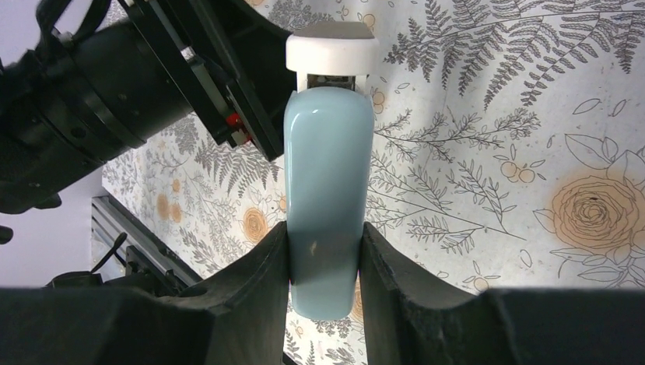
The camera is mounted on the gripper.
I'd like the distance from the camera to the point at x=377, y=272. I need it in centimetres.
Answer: 9 cm
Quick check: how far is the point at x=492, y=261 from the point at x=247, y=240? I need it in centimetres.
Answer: 25 cm
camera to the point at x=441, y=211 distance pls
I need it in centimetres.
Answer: 23 cm
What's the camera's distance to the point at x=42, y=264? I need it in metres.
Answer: 0.69 m
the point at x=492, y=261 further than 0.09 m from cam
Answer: yes
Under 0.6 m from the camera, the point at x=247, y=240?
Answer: yes
